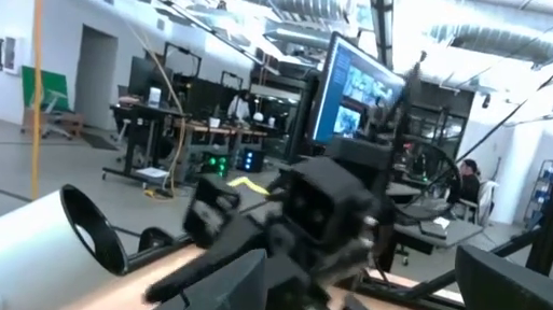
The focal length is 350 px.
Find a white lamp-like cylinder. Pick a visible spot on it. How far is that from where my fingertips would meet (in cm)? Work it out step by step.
Where the fingertips would meet: at (360, 258), depth ≈ 11.0 cm
White lamp-like cylinder: at (53, 256), depth ≈ 30.1 cm
Forward = object depth - fingertip depth = 30.1 - 11.0 = 19.1 cm
Right of the fingertips ≈ -25.0 cm
Down from the fingertips ≈ 3.3 cm
Distance = sqrt(forward^2 + right^2 + down^2) = sqrt(19.1^2 + (-25.0)^2 + 3.3^2) = 31.6 cm
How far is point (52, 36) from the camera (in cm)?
521.4
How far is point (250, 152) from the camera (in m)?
5.630
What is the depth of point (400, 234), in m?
1.206
